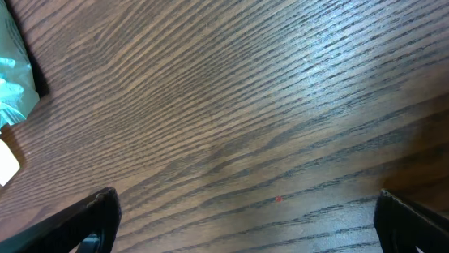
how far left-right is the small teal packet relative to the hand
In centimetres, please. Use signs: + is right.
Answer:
-16.0
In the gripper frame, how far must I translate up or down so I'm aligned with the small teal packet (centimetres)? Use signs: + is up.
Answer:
0.4
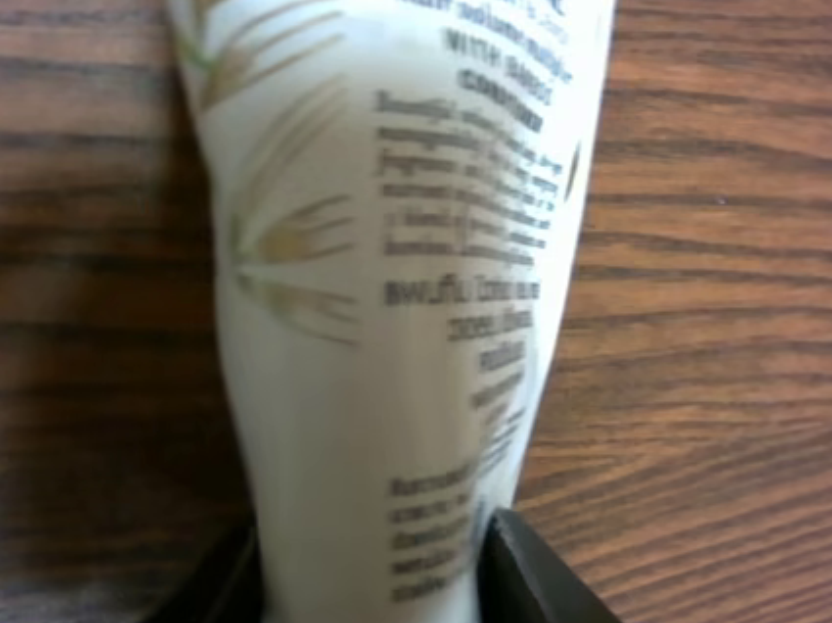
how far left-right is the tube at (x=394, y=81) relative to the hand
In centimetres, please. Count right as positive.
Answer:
0.2
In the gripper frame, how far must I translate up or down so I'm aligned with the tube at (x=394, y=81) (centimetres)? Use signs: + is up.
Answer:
6.5
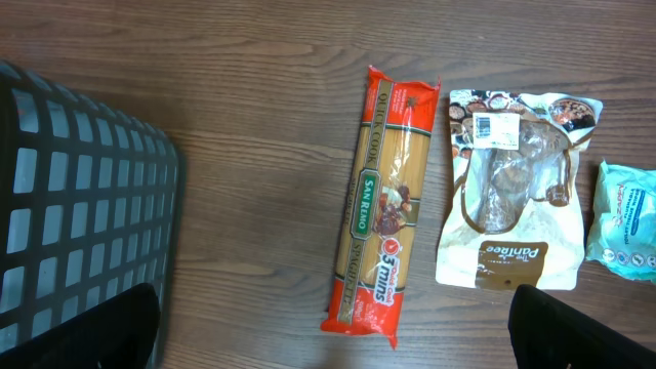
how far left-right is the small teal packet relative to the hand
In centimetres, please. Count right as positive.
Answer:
31.6
